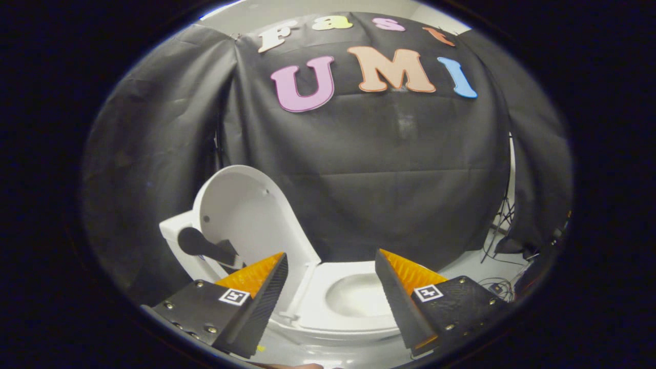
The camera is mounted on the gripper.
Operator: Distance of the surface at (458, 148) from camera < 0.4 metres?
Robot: No
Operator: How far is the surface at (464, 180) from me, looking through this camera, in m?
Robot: 0.576
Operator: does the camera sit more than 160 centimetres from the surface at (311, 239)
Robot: No
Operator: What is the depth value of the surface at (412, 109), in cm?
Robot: 57.1
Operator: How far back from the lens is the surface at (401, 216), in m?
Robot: 0.670
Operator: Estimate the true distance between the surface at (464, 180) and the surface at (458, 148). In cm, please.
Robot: 16.0
